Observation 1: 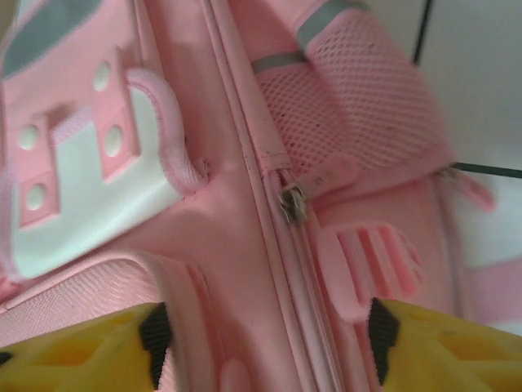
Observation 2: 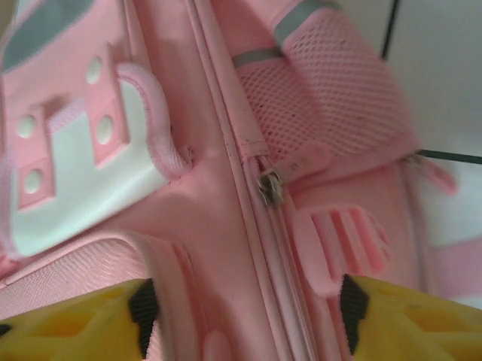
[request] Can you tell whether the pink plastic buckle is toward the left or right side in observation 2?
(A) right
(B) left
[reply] (B) left
